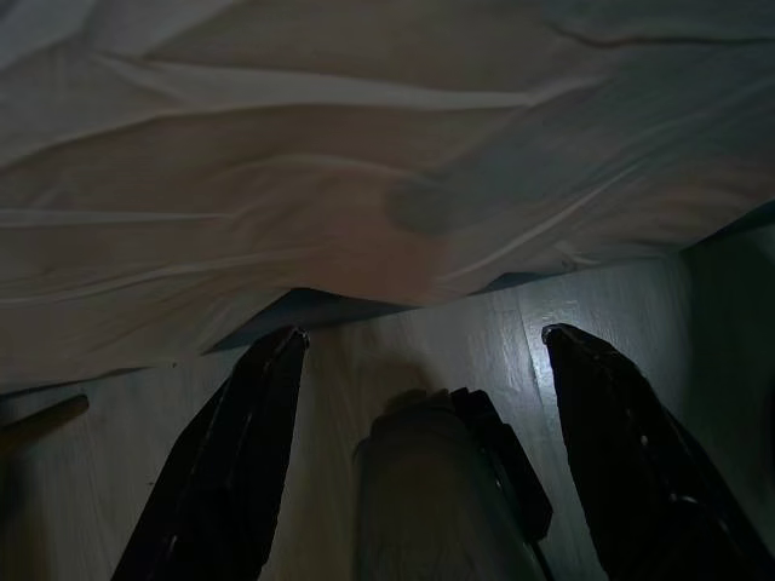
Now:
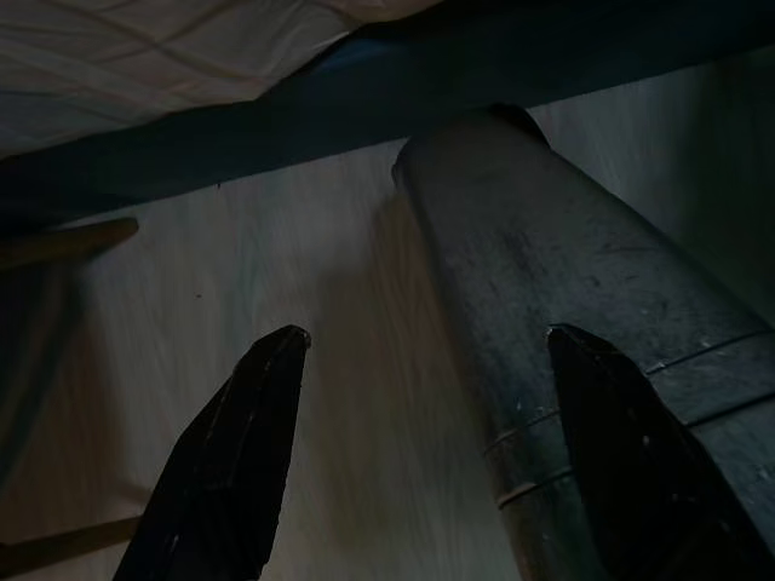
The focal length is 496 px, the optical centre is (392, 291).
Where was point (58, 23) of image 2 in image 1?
out of view
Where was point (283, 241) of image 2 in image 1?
hidden
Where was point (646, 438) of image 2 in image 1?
on the gripper
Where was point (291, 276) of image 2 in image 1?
hidden
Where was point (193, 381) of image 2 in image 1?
out of view
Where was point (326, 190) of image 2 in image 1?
hidden
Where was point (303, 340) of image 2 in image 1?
on the gripper
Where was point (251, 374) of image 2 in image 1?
on the gripper
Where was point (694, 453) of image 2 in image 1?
on the gripper
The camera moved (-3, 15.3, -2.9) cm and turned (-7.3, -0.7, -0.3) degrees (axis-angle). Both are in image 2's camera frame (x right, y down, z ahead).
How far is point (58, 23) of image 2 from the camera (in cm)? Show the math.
In image 1: out of view, so can't triangulate
Depth ≈ 26.8 cm
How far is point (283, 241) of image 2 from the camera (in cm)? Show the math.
In image 1: hidden, so can't triangulate
Depth ≈ 53.6 cm
